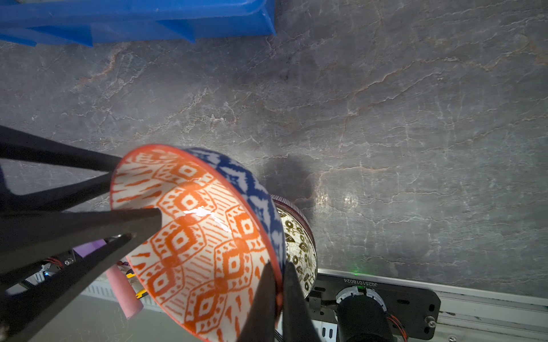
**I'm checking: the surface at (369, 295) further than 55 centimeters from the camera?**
no

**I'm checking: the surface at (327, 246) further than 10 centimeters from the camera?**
yes

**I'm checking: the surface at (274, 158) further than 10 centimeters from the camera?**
yes

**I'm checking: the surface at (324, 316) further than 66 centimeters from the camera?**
no

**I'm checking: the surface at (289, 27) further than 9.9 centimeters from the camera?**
yes

